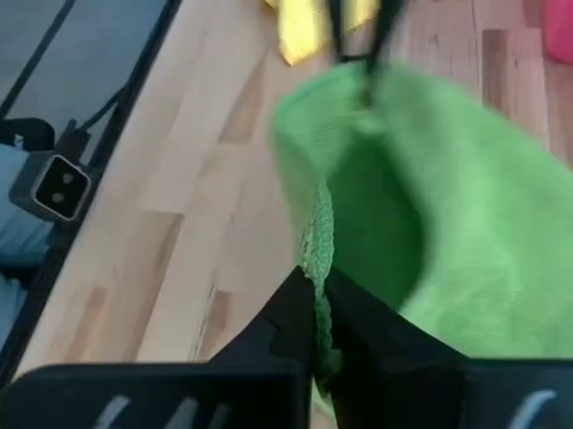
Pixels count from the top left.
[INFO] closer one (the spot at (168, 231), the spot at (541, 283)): The spot at (541, 283)
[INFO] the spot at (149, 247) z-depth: 30.4cm
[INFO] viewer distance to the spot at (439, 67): 32.0cm
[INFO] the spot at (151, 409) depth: 3.6cm
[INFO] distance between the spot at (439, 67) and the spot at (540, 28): 8.5cm
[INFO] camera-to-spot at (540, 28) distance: 31.6cm
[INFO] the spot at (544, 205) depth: 23.8cm
